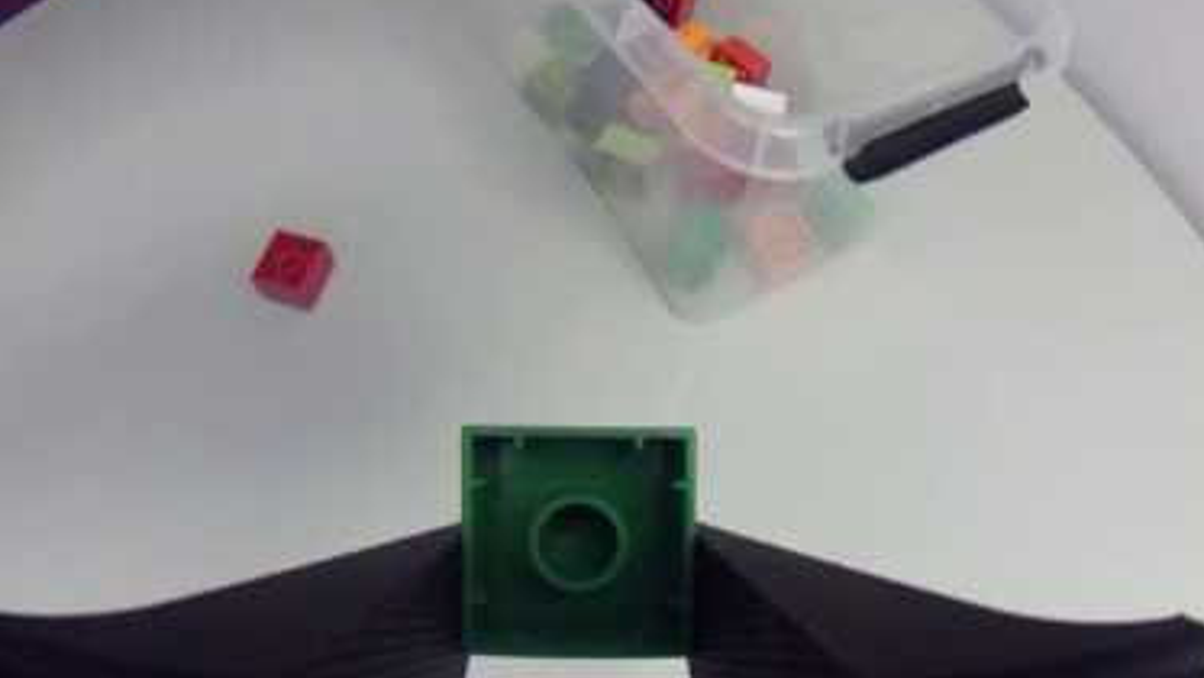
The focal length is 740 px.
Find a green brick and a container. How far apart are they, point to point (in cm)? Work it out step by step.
Green brick: pixel (576, 531), depth ≈ 10.0 cm
Container: pixel (898, 24), depth ≈ 31.8 cm
Gap in the image plane ≈ 24.4 cm
Depth gap = 31.8 - 10.0 = 21.8 cm
Distance = sqrt(gap in the image plane^2 + depth gap^2) = sqrt(24.4^2 + 21.8^2) = 32.7 cm
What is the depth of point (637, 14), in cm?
21.4
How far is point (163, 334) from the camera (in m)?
0.358
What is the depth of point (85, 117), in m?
0.431
